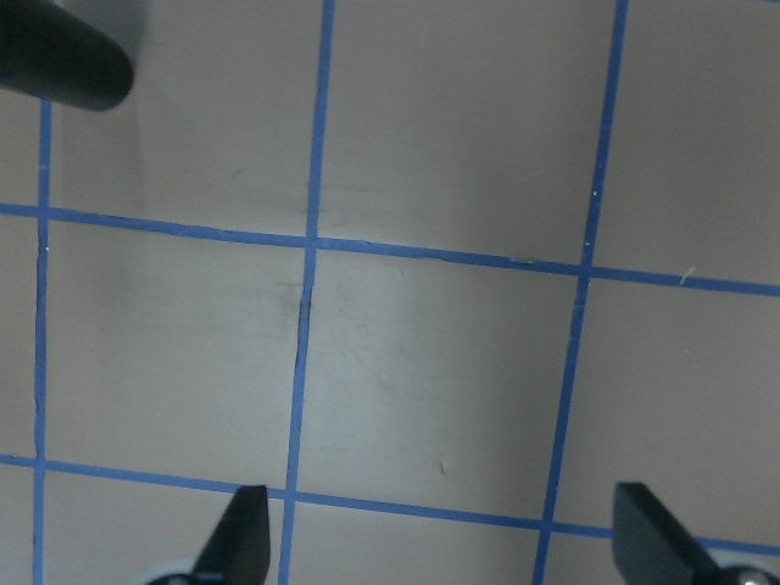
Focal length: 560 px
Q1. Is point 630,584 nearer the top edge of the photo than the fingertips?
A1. No.

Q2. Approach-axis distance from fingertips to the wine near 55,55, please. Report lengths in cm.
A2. 24.6 centimetres.

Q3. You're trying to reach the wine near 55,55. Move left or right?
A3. Left.

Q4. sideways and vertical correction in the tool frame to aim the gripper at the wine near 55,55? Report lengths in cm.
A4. Left 24.5 centimetres, up 19.7 centimetres.

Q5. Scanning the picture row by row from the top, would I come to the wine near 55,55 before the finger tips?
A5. Yes.

